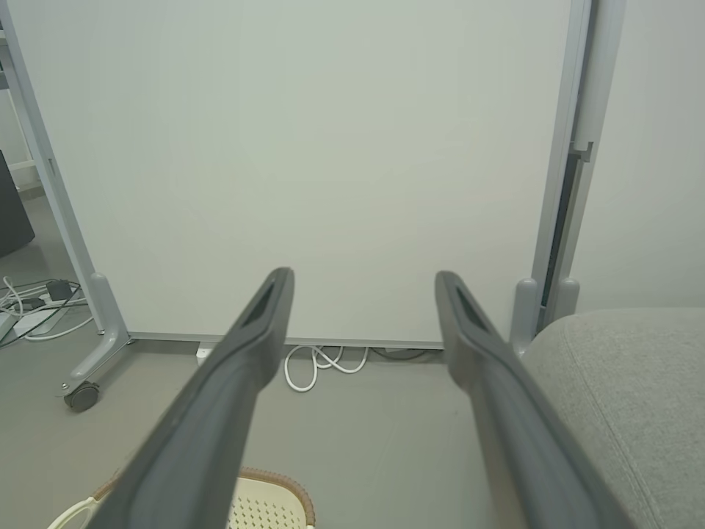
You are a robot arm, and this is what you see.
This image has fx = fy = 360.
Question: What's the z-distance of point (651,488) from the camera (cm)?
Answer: Around 23.0 centimetres

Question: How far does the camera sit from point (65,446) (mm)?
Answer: Around 711 millimetres

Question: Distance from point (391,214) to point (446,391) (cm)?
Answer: Around 40.3 centimetres

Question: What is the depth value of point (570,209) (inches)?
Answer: Around 25.0 inches

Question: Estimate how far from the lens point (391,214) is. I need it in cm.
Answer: Around 68.6 centimetres

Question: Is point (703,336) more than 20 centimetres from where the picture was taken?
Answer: Yes

